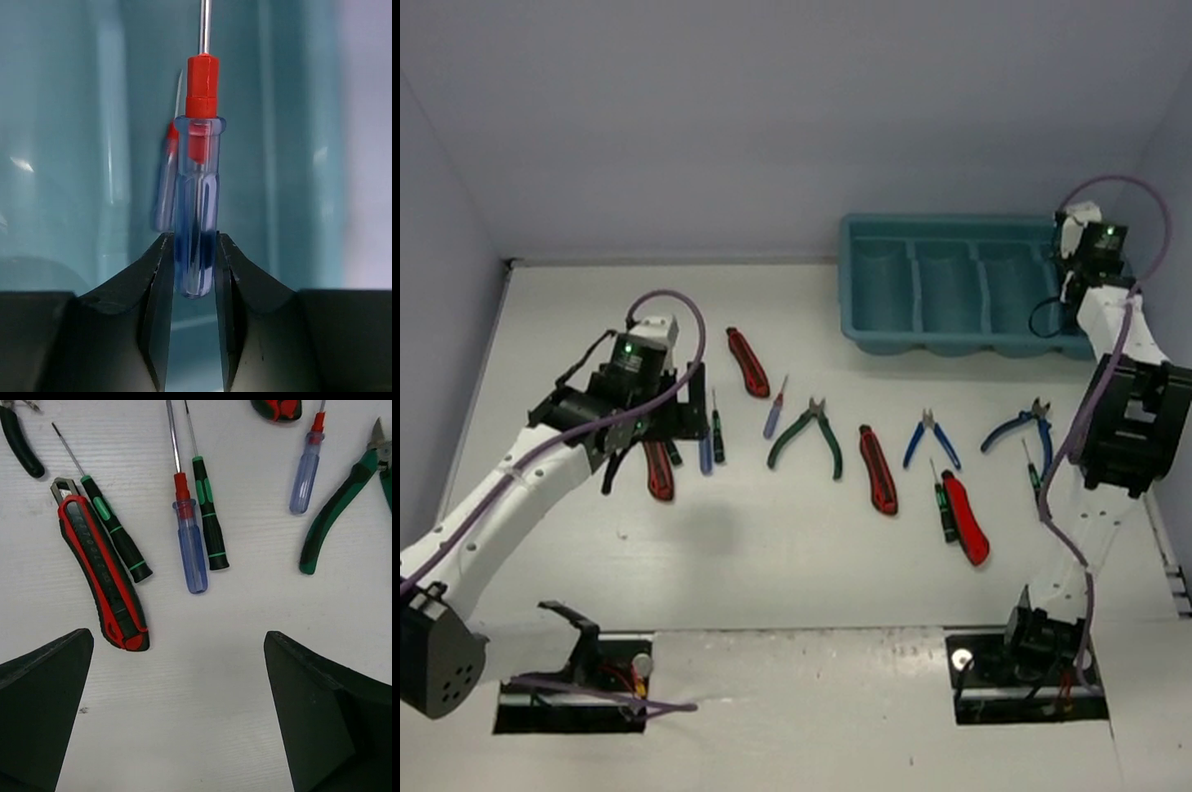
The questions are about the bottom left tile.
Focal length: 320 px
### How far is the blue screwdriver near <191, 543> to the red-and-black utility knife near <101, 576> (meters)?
Looks like 0.081 m.

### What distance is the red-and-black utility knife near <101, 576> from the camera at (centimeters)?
Depth: 27.0 cm.

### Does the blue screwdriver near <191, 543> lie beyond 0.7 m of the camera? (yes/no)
no

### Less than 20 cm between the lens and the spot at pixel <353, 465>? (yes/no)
no

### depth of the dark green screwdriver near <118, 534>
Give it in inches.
It's about 10.5 in away.

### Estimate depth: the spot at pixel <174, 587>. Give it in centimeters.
The depth is 29.2 cm.

